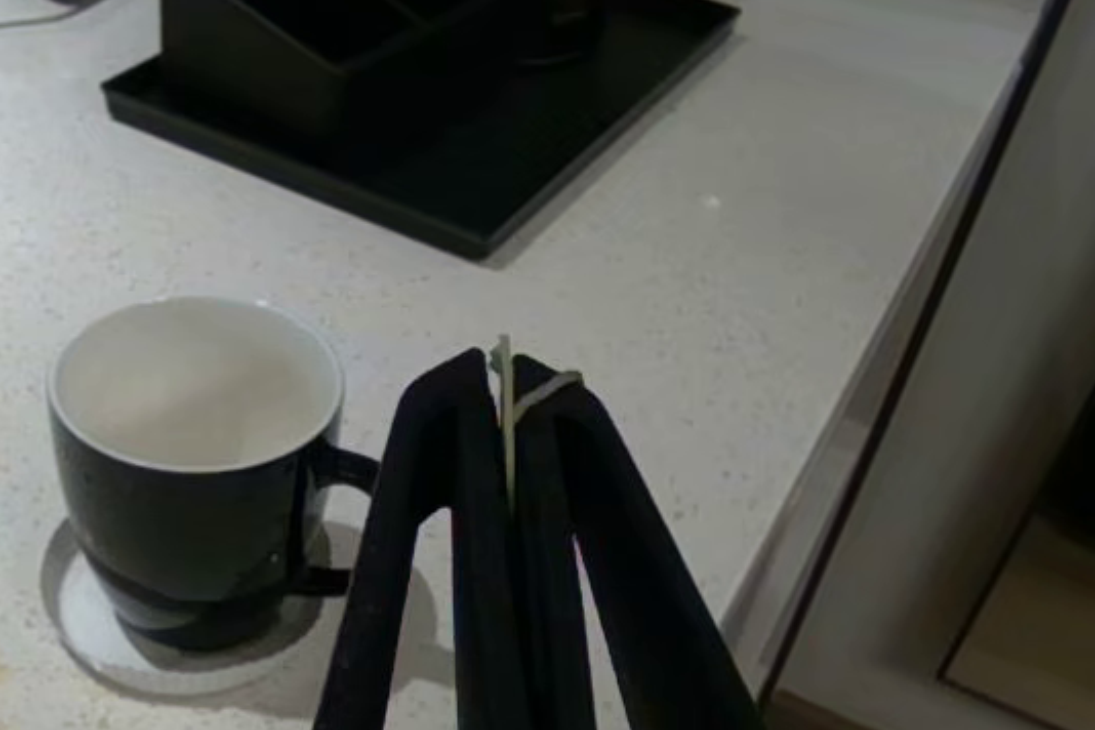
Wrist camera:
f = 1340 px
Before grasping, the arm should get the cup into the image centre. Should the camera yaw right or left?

left

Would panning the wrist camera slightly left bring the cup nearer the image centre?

yes

